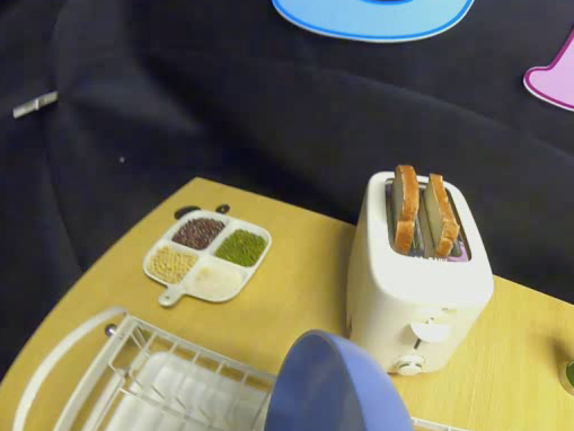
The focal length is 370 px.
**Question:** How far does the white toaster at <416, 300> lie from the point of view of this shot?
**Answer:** 283 millimeters

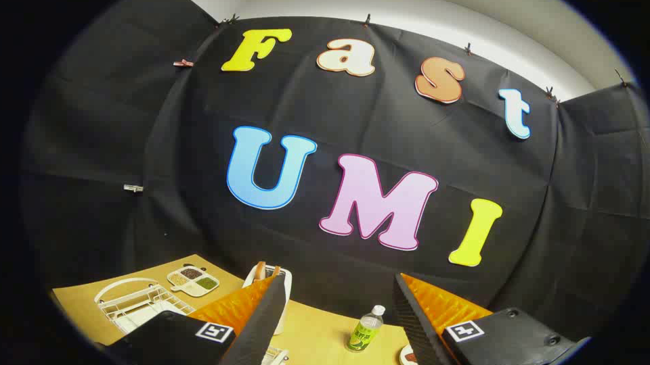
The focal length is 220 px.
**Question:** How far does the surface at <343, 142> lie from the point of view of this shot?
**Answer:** 732 millimeters

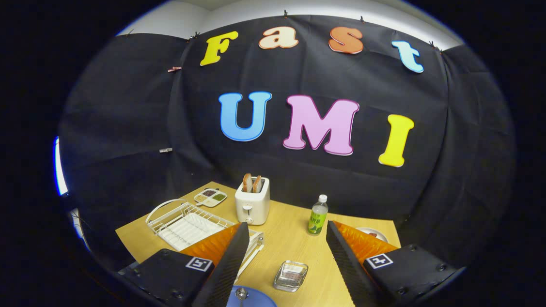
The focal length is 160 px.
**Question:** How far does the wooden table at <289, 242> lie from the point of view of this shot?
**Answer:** 492 millimeters

